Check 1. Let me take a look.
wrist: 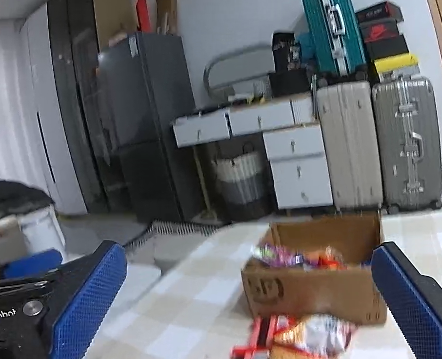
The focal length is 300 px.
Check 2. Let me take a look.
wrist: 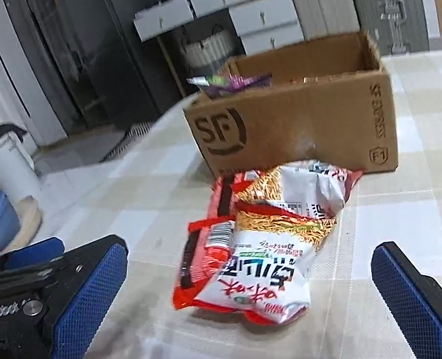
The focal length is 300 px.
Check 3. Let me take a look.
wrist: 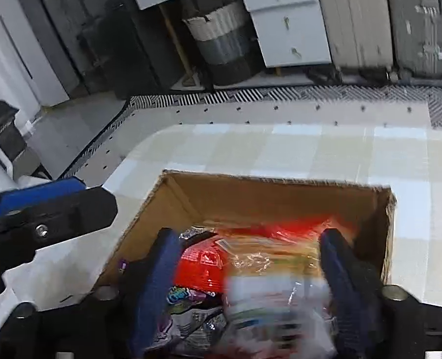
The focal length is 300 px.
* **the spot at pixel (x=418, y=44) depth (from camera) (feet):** 3.5
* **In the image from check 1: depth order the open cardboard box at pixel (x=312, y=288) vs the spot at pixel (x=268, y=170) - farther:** spot at pixel (x=268, y=170)
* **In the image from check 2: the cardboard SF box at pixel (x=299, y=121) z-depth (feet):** 0.9
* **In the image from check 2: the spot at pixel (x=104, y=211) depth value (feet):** 1.4
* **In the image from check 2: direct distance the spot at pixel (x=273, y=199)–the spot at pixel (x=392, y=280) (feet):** 0.5
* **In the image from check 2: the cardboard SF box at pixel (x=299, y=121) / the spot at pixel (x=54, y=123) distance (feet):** 11.0
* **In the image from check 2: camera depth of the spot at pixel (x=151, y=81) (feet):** 6.8
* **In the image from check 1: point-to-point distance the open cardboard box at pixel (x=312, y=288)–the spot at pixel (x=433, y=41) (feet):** 6.9
